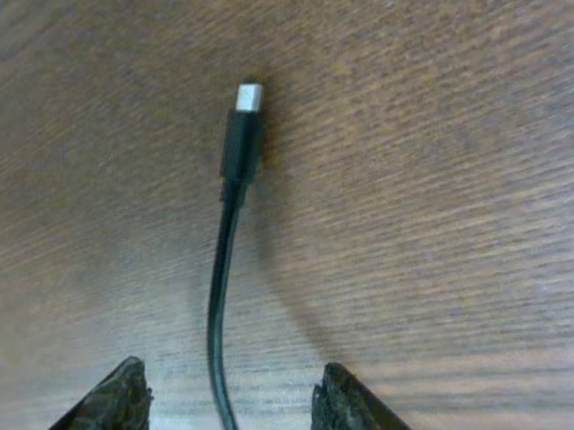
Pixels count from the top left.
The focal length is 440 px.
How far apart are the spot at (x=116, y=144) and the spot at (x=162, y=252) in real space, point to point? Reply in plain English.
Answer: In the real scene, the spot at (x=116, y=144) and the spot at (x=162, y=252) are separated by 0.040m, point to point.
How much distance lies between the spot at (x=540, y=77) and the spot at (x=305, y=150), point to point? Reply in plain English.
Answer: The real-world distance between the spot at (x=540, y=77) and the spot at (x=305, y=150) is approximately 0.055m.
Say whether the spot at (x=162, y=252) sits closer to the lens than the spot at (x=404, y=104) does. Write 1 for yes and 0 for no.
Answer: 0
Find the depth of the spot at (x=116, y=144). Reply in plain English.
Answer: Looking through the camera, the spot at (x=116, y=144) is about 0.143m away.
